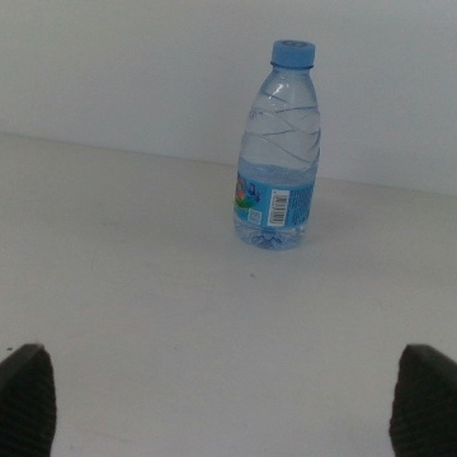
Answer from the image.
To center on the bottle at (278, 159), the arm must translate right.
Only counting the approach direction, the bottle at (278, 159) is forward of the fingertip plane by 13.6 in.
